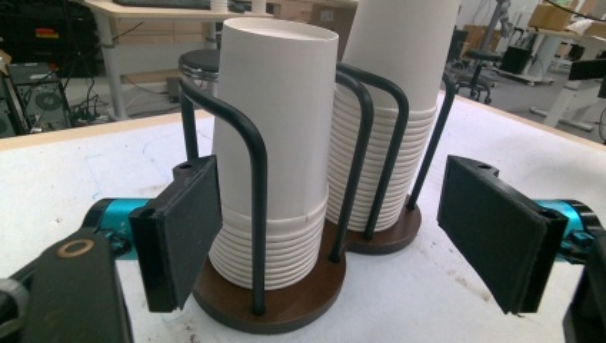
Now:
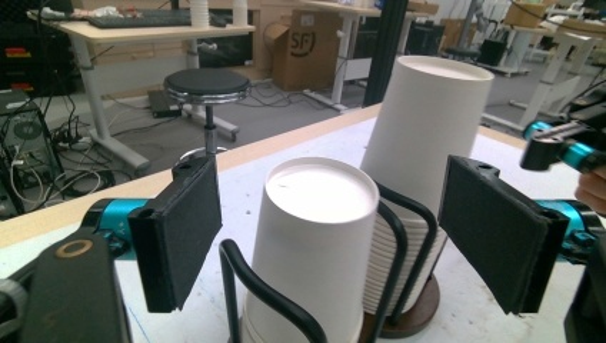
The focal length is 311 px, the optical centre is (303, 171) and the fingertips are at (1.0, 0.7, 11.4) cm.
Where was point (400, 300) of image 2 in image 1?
[373, 211]
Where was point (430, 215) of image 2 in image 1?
[403, 95]
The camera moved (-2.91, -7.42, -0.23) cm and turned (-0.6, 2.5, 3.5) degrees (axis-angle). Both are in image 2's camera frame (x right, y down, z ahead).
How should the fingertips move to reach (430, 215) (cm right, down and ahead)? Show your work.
Match in image 1: (403, 95)
Lens distortion: small
Corrected for the turn = (403, 95) rotated by (0.6, -2.5, -3.5) degrees = (384, 87)
Disparity in y = 87 - 215 = -128 px
Pixels from centre = 87 - 171 = -84 px
Depth = (focal length * move down - pixels from centre * move ahead) / disparity = (311 * (-7.42) - (-84) * (-0.23)) / (-128) = (-2307.62 - 19.32) / (-128) = -2326.94 / (-128) = 18.2 cm
Right of the camera = (x - centre x) * depth / focal length = (430 - 303) * 18.2 / 311 = 7.4 cm
Down from the camera = (y - centre y) * depth / focal length = (215 - 171) * 18.2 / 311 = 2.6 cm
Offset = (right, down, depth) - fingertips = (7.4, 2.6, 18.2) - (1.0, 0.7, 11.4) = (6.4, 1.9, 6.8) cm
Between the fingers? no
